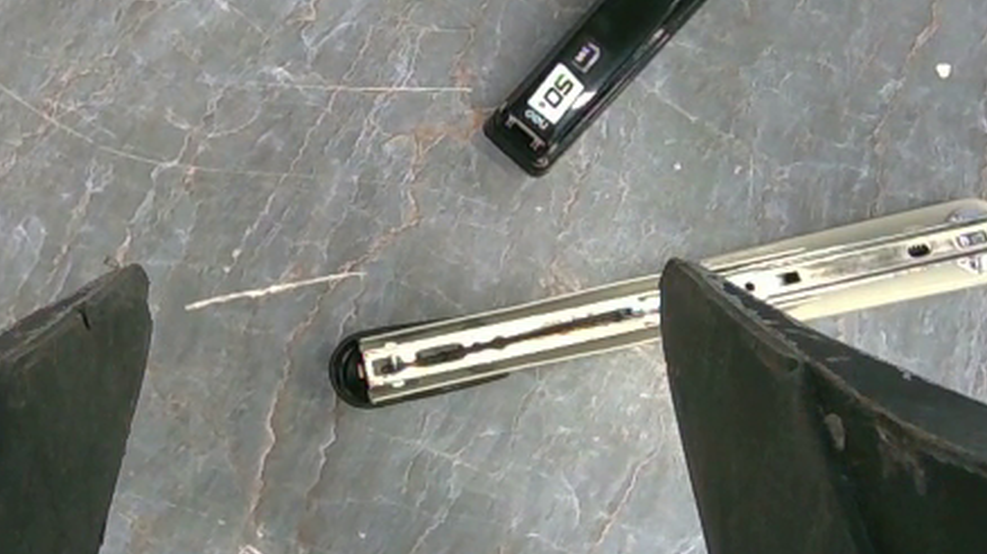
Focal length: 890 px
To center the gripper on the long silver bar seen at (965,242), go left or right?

right

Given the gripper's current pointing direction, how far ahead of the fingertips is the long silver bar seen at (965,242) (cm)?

11.9cm

